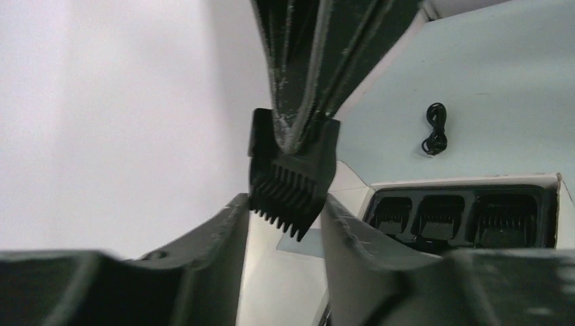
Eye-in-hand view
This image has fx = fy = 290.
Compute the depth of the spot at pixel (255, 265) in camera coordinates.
The depth is 53.0cm.

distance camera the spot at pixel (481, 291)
3.1cm or so.

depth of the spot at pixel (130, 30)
Looks like 56.0cm.

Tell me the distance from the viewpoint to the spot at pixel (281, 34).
The spot at pixel (281, 34) sits about 12.3cm away.

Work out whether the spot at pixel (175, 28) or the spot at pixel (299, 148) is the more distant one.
The spot at pixel (175, 28) is farther.

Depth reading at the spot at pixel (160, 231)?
67.2cm or so.

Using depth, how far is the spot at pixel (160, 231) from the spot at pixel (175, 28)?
Close to 44.3cm.

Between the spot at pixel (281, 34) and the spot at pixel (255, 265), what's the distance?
Best guess: 47.5cm.

